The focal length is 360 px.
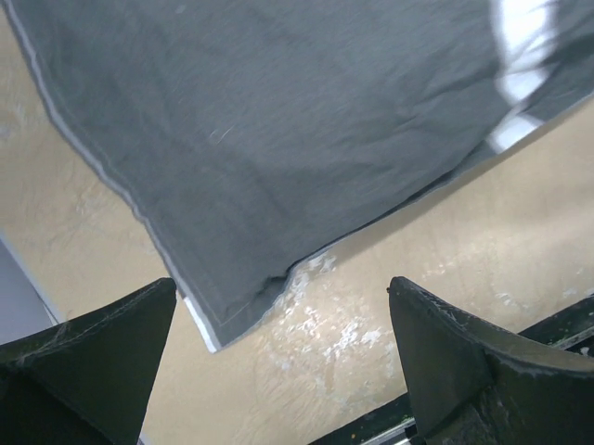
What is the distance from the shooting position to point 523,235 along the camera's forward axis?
0.298 meters

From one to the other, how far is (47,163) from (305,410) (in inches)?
12.60

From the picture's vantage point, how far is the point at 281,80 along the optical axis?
0.655 feet

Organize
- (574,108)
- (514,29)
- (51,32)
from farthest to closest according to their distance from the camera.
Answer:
1. (574,108)
2. (51,32)
3. (514,29)

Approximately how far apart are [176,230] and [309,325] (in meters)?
0.140

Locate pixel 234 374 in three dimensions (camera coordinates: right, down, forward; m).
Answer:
(-0.062, 0.136, 0.330)

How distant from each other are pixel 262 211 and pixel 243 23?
4.16 inches

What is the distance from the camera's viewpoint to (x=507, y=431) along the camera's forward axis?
0.220 feet

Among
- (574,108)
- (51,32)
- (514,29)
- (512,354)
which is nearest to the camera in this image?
(512,354)

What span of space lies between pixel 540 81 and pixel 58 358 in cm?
28.6

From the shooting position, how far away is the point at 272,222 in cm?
22.5

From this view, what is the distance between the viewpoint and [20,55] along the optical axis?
11.87 inches

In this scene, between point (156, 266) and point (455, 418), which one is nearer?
point (455, 418)

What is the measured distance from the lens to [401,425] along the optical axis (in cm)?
33.0

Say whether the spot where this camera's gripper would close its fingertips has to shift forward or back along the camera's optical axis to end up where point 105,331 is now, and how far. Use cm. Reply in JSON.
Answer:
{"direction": "back", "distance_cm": 5.5}

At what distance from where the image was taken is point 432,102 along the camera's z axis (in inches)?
8.31

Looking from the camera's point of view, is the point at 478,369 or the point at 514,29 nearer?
the point at 478,369

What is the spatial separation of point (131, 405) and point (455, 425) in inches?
3.62

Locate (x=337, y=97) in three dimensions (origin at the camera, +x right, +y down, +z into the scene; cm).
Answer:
(2.0, -7.1, 20.1)

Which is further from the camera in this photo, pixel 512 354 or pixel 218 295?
pixel 218 295

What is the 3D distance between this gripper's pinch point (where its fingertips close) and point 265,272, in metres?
0.098

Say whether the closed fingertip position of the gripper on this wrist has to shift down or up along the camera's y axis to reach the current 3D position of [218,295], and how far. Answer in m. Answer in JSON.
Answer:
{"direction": "down", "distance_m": 0.035}

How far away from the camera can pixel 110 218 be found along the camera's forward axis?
317 mm

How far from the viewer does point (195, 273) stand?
0.311 meters

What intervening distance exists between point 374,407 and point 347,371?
43 mm

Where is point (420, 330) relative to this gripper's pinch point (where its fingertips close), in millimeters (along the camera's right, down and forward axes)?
(45, 8, -36)

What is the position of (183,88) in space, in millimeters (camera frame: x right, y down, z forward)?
(-68, -79, 206)
